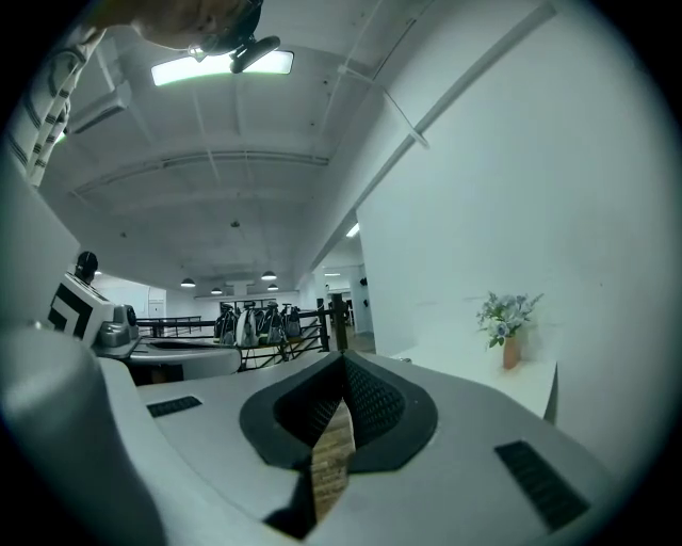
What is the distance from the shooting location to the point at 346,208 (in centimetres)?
186.2

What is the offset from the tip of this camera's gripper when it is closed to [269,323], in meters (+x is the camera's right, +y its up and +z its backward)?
(-0.814, -0.514, -1.582)

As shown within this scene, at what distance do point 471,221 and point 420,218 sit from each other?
35.3 cm

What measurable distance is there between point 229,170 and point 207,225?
2263 millimetres

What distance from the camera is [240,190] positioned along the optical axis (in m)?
2.863

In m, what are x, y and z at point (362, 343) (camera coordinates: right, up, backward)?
(0.567, -1.890, -4.102)

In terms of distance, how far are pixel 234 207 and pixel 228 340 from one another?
3266 millimetres

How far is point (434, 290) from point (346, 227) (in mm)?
1623

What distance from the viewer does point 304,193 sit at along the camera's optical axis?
3403 mm

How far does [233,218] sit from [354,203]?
145.35 inches

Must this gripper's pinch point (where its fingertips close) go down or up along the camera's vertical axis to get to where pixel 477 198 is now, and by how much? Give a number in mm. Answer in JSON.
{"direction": "up", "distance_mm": 414}

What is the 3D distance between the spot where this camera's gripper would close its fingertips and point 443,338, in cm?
99.1

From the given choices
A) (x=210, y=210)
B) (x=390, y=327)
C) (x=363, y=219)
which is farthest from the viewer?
(x=210, y=210)

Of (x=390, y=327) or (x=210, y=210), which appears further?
(x=210, y=210)

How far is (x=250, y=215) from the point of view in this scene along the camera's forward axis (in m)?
3.789

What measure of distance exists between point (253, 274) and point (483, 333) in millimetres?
6589

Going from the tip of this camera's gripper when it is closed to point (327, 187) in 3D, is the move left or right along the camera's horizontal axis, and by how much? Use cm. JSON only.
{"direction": "left", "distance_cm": 22.9}

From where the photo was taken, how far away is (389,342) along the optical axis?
4.288ft

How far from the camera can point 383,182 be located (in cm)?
128.5

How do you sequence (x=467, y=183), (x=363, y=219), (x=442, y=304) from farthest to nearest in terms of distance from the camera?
(x=363, y=219) > (x=442, y=304) > (x=467, y=183)

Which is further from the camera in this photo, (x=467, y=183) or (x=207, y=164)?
(x=207, y=164)

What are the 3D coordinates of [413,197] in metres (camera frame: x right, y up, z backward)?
(0.494, 0.519, -0.989)

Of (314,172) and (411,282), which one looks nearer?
(411,282)

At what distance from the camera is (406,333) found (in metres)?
1.118

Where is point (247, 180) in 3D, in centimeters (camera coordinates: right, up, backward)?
(-185.6, 183.6, -266.2)

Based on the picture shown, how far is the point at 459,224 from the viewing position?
2.337 ft

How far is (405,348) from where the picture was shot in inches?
44.04
